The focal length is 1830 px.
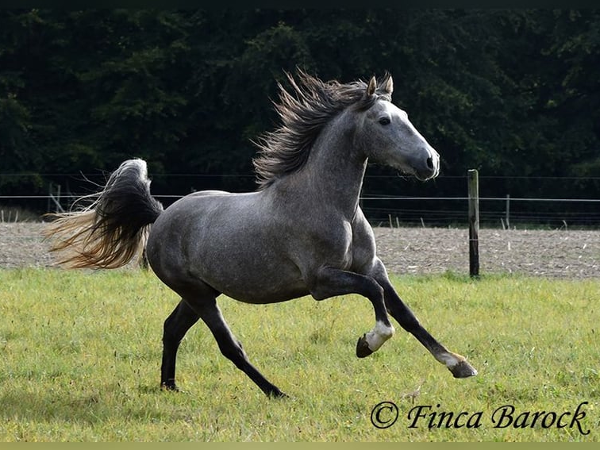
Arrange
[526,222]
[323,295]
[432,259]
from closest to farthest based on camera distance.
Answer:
1. [323,295]
2. [432,259]
3. [526,222]

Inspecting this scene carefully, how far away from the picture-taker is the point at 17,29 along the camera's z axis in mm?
53307

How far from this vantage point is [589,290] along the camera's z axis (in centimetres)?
2072

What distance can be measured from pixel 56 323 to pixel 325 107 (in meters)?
5.78

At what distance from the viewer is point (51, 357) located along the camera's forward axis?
1466 cm

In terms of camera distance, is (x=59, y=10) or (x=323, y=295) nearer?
(x=323, y=295)

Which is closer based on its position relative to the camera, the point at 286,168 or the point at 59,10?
the point at 286,168

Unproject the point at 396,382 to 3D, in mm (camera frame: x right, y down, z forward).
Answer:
(661, 1082, 12563)

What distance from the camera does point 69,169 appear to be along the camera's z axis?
53.8 m

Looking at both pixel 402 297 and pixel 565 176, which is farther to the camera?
pixel 565 176

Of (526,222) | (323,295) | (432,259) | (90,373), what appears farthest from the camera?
(526,222)

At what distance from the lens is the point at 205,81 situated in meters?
55.3

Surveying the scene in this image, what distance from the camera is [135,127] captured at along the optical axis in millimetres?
54184

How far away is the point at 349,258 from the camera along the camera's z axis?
11781mm

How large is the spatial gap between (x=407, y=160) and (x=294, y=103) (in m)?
1.69

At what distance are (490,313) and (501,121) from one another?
38600mm

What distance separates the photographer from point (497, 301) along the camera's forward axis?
19.0 metres

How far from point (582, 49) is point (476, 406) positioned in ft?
143

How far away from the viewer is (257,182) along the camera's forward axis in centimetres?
1285

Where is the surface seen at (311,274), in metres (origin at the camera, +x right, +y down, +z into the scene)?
(0.07, 0.31, 11.72)

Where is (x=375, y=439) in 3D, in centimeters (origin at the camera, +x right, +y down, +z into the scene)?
(41, 117, 998)

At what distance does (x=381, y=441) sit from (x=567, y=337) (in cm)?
577

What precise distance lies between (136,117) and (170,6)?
44.2 metres
